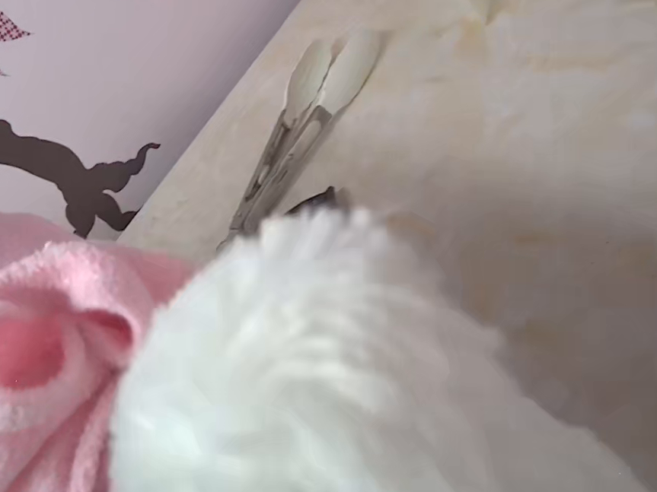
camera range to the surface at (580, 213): 13.9 inches.
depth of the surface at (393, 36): 22.0 inches.
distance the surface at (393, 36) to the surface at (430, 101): 4.7 inches.
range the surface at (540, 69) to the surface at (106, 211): 21.3 inches.
